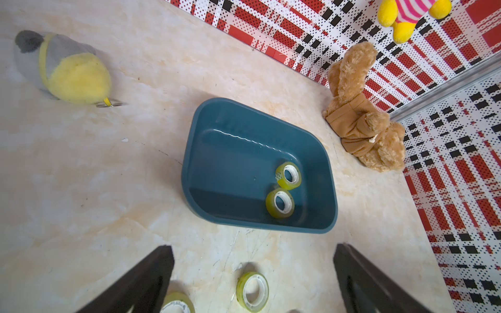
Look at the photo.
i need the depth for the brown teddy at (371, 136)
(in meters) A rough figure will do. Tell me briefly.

Approximately 0.42 m.

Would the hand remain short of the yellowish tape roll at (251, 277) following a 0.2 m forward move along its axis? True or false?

false

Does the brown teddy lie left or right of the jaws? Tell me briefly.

Going by the photo, right.

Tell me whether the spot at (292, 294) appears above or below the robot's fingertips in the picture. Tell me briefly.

In the picture, the spot at (292, 294) is below the robot's fingertips.

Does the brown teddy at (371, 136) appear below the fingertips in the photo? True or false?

False.

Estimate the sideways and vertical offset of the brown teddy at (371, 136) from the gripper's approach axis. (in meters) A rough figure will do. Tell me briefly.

Move 0.28 m to the right and 0.06 m down.

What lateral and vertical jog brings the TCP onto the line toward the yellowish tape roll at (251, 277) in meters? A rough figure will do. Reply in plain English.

0.00 m to the left and 0.15 m down, then it's aligned.

